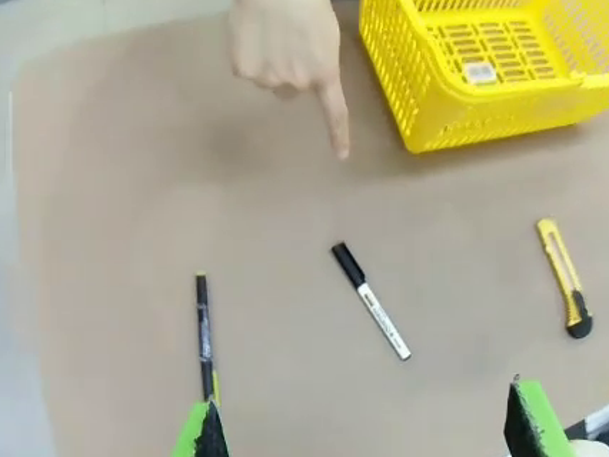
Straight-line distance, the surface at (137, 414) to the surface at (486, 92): 17 inches.
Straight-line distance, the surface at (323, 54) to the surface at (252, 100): 9 inches.
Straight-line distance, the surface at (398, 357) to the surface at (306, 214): 7 inches.
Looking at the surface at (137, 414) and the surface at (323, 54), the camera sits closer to the surface at (323, 54).
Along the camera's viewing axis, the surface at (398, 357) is 20 inches out.
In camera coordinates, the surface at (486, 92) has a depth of 15 inches.
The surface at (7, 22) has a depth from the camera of 62 inches.
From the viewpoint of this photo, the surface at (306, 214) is 21 inches away.
